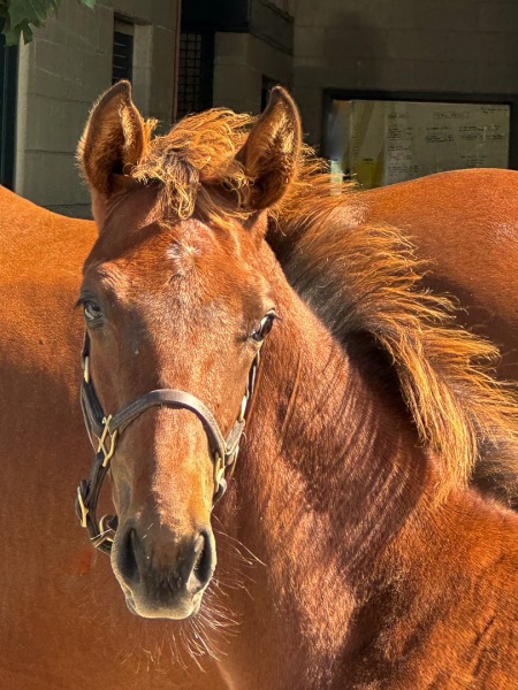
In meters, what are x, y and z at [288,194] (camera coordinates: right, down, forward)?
(0.06, -0.31, 2.57)

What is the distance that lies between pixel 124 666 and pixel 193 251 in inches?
55.3

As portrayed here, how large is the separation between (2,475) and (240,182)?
1332 millimetres

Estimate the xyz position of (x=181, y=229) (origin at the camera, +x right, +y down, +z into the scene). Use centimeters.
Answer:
(-14, -21, 225)

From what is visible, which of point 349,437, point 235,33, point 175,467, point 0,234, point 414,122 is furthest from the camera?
point 414,122

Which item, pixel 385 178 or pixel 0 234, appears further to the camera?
pixel 385 178

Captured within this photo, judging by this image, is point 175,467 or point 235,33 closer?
point 175,467

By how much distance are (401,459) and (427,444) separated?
0.06 m

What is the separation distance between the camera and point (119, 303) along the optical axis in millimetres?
2168

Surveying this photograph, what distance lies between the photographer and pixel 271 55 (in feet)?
46.0

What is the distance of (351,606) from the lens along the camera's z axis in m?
2.36

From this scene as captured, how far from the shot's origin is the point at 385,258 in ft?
8.68

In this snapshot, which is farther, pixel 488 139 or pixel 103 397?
pixel 488 139

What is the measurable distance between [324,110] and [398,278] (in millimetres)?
13106

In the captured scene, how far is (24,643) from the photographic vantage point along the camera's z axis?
329 cm

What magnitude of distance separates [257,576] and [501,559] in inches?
18.6

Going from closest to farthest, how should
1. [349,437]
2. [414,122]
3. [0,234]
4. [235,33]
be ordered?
1. [349,437]
2. [0,234]
3. [235,33]
4. [414,122]

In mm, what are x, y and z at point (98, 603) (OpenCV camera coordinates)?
(-414, 666, 3174)

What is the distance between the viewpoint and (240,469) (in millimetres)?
2398

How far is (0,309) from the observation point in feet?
11.3

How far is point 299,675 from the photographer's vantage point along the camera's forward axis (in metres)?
2.33

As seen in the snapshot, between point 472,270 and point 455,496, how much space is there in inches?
59.8

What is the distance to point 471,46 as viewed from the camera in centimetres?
1520
